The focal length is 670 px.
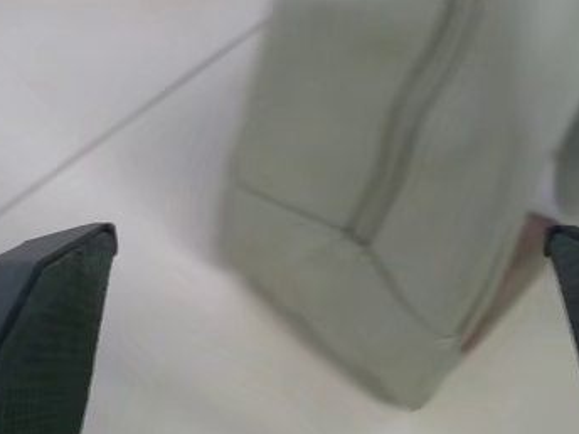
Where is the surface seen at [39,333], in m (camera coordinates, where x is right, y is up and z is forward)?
(-0.028, -0.013, 0.073)

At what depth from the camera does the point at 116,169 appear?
0.30 meters

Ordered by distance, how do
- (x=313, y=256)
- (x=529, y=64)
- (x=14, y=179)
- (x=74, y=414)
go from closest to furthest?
(x=74, y=414) → (x=529, y=64) → (x=313, y=256) → (x=14, y=179)

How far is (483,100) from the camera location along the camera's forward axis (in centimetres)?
16.0

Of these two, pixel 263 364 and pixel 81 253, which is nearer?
pixel 81 253

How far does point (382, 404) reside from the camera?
0.796 feet

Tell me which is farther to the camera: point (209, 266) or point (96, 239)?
point (209, 266)

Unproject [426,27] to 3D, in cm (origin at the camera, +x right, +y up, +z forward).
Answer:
(3.3, 4.6, 16.0)

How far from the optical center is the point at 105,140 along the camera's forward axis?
0.32 metres

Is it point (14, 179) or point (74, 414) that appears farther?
point (14, 179)

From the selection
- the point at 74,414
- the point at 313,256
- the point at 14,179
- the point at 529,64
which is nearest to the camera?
the point at 74,414

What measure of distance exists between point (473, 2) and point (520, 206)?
5.1cm

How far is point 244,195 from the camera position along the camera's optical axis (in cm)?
22.8

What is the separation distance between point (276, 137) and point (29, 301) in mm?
139

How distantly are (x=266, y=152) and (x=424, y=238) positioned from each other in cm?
5.6

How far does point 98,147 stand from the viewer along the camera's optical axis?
1.022 feet

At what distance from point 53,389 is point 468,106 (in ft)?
0.40

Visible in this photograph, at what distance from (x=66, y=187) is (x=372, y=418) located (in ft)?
0.54

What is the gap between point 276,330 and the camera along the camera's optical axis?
26.1cm

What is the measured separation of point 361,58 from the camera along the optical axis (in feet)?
0.57

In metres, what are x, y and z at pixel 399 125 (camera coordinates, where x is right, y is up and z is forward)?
(0.029, 0.025, 0.178)

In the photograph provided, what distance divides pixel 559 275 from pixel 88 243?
2.74 inches

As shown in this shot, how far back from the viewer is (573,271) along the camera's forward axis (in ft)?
0.32
